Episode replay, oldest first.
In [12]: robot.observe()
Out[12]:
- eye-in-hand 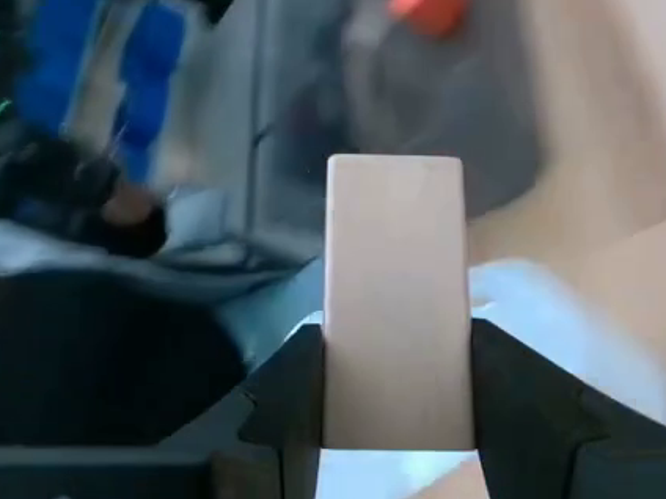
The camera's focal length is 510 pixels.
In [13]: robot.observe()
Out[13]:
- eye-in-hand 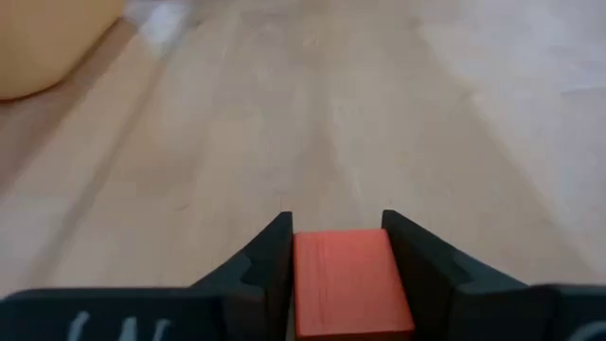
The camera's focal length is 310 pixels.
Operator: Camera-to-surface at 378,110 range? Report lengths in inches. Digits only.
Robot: 6.4
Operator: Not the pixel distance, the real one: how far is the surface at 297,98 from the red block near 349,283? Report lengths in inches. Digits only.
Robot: 4.6
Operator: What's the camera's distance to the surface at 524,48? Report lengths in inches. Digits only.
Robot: 7.6
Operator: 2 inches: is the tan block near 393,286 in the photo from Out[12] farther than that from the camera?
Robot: Yes.
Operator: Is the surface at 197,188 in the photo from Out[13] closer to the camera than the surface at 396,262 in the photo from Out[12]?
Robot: No.
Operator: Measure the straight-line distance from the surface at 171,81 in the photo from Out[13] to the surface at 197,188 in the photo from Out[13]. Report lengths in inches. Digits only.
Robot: 4.0
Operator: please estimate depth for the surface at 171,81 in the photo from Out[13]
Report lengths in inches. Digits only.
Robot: 7.9
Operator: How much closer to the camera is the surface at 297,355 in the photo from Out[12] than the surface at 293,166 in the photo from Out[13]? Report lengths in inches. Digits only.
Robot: 2.0
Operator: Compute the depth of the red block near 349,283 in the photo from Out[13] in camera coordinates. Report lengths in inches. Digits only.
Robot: 3.3
